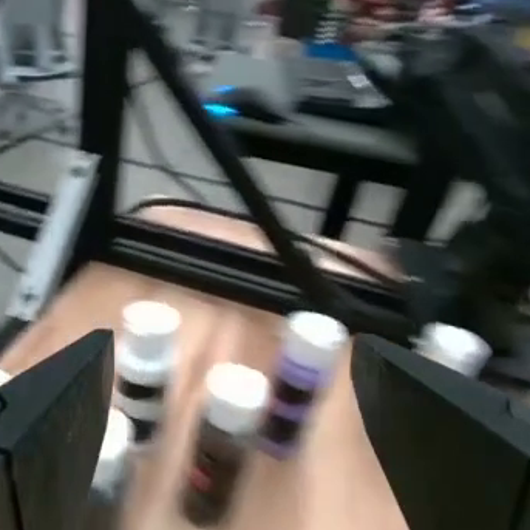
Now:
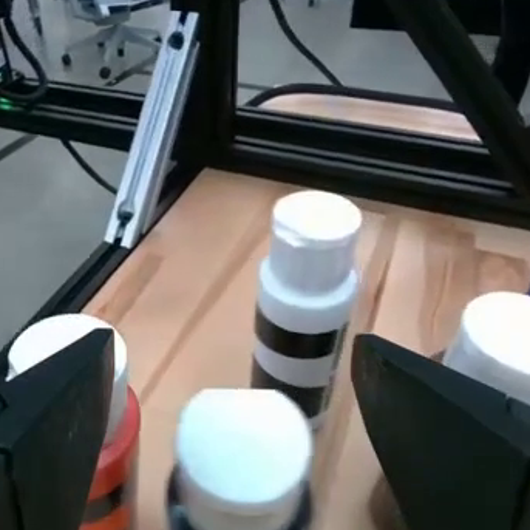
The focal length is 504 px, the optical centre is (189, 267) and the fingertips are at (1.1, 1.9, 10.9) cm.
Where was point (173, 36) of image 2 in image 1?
[79, 168]
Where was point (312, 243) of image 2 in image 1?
[147, 334]
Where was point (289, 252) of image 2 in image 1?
[134, 337]
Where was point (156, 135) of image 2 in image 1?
[58, 239]
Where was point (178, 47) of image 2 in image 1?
[83, 176]
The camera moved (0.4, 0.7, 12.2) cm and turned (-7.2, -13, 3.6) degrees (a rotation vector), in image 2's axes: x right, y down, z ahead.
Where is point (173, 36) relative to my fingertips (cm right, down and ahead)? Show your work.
Match in image 1: (79, 168)
Lens distortion: small
Without the rotation = (79, 168) rotated by (7.2, 13, -3.6) degrees = (185, 107)
Disparity in y = 107 - 36 = 71 px
Pixels from centre = 107 - 267 = -160 px
Depth = (focal length * move down - pixels from centre * move ahead) / disparity = (504 * 0.7 - (-160) * 12.2) / 71 = (352.8 - (-1952)) / 71 = 2304.8 / 71 = 32.5 cm
Right of the camera = (x - centre x) * depth / focal length = (173 - 189) * 32.5 / 504 = -1.0 cm
Down from the camera = (y - centre y) * depth / focal length = (36 - 267) * 32.5 / 504 = -14.9 cm
From the fingertips = (right, down, depth) - fingertips = (-1.0, -14.9, 32.5) - (1.1, 1.9, 10.9) = (-2.1, -16.8, 21.6) cm
Between the fingers? no
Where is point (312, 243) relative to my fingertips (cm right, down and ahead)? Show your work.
Match in image 1: (147, 334)
Lens distortion: small
Without the rotation = (147, 334) rotated by (7.2, 13, -3.6) degrees = (264, 269)
Disparity in x = 264 - 312 = -48 px
Pixels from centre = 264 - 189 = 75 px
Depth = (focal length * move right - pixels from centre * move ahead) / disparity = (504 * 0.4 - 75 * 12.2) / (-48) = (201.6 - 915) / (-48) = -713.4 / (-48) = 14.9 cm
Right of the camera = (x - centre x) * depth / focal length = (312 - 189) * 14.9 / 504 = 3.6 cm
Down from the camera = (y - centre y) * depth / focal length = (243 - 267) * 14.9 / 504 = -0.7 cm
From the fingertips = (right, down, depth) - fingertips = (3.6, -0.7, 14.9) - (1.1, 1.9, 10.9) = (2.5, -2.6, 4.0) cm
Between the fingers? no
